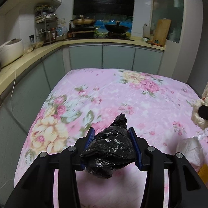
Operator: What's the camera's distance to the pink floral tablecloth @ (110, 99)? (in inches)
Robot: About 11.2 in.
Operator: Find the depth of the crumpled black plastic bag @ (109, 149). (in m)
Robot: The camera is 0.074 m from the crumpled black plastic bag @ (109, 149).
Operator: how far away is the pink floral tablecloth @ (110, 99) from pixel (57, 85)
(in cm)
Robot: They're about 20.3 cm apart.
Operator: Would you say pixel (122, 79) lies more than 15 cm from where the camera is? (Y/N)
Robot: Y
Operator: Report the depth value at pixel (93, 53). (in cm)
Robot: Roughly 95.9 cm from the viewpoint.
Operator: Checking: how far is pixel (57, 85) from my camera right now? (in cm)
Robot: Somewhere near 33.1 cm.
